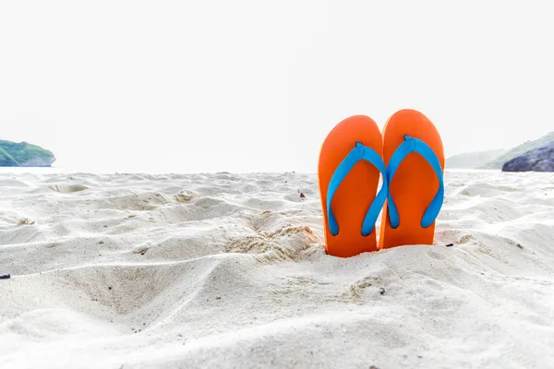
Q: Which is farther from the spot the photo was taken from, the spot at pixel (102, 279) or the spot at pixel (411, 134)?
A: spot at pixel (411, 134)
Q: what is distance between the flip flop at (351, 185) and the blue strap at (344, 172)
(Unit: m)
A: 0.032
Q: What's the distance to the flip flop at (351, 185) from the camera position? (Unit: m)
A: 0.626
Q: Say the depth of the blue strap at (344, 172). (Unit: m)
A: 0.606
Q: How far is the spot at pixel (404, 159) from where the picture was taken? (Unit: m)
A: 0.627
